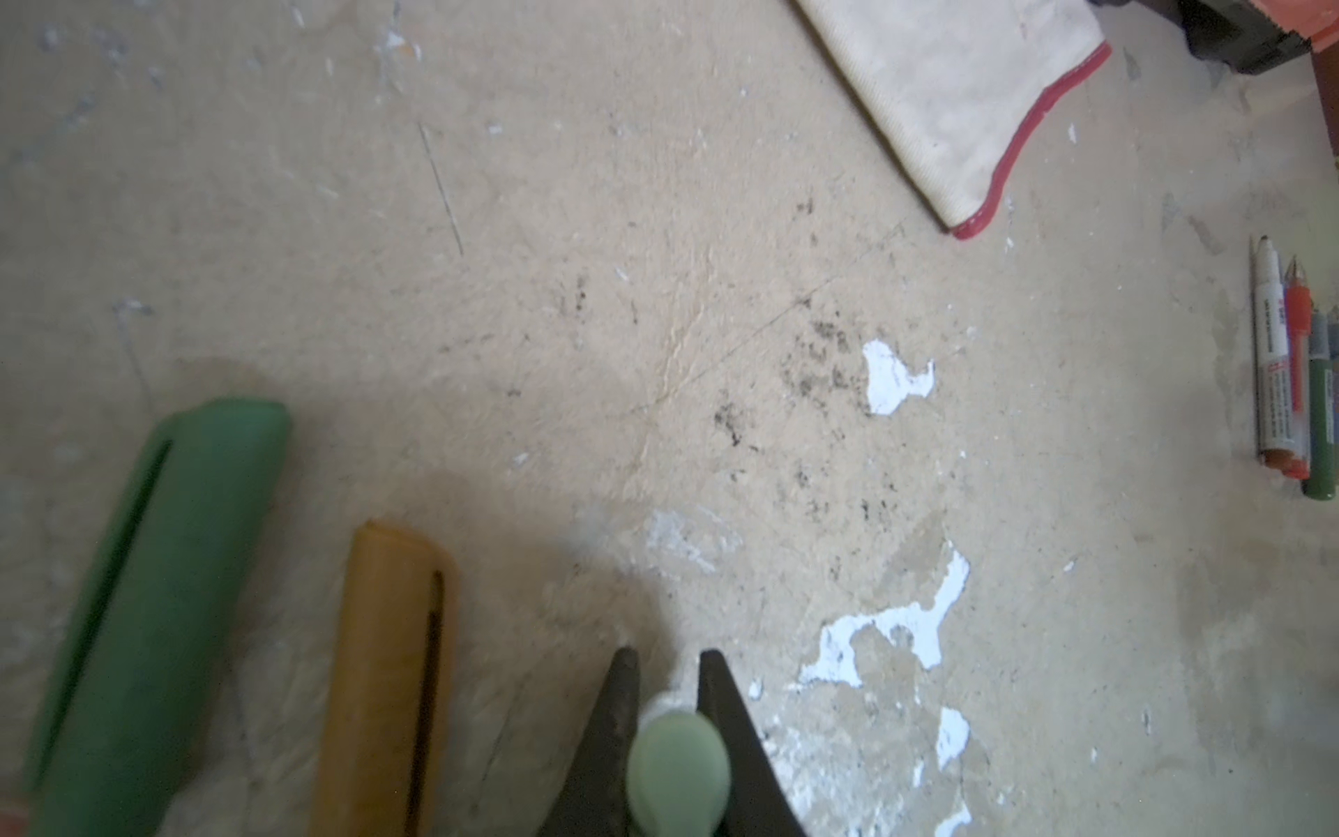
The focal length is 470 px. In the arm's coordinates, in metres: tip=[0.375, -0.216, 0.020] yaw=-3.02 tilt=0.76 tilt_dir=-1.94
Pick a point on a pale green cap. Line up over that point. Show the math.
Pale green cap: at (676, 775)
Going straight down, the gripper lands at: (656, 670)
Error right in the picture: about -0.015 m (as if seen from straight overhead; perspective puts the point's pixel right of the landing spot)
Error up in the picture: about 0.002 m
Picture right, in the arm's axes = (cos(yaw), sin(yaw)) = (cos(-3.02), sin(-3.02)) = (-0.993, -0.121)
Picture up, in the arm's axes = (-sin(yaw), cos(yaw)) = (0.121, -0.993)
Move = error right * picture right + error up * picture up = -0.015 * (-0.993, -0.121) + 0.002 * (0.121, -0.993) = (0.015, 0.000) m
Target = tip + move = (0.375, -0.216) + (0.015, 0.000) = (0.390, -0.216) m
Length of the move = sqrt(0.015^2 + 0.000^2) = 0.015 m
Lined up to begin with (within 0.02 m)? 0.015 < 0.02, so yes
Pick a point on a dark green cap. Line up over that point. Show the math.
Dark green cap: at (159, 616)
Going straight down, the gripper lands at: (656, 670)
Error right in the picture: about -0.077 m
Error up in the picture: about 0.019 m
Picture right, in the arm's axes = (cos(yaw), sin(yaw)) = (cos(-3.02), sin(-3.02)) = (-0.993, -0.121)
Picture up, in the arm's axes = (-sin(yaw), cos(yaw)) = (0.121, -0.993)
Move = error right * picture right + error up * picture up = -0.077 * (-0.993, -0.121) + 0.019 * (0.121, -0.993) = (0.079, -0.010) m
Target = tip + move = (0.375, -0.216) + (0.079, -0.010) = (0.454, -0.226) m
Length of the move = sqrt(0.079^2 + (-0.010)^2) = 0.080 m
Lined up to begin with (within 0.02 m)? 0.080 >= 0.02, so no
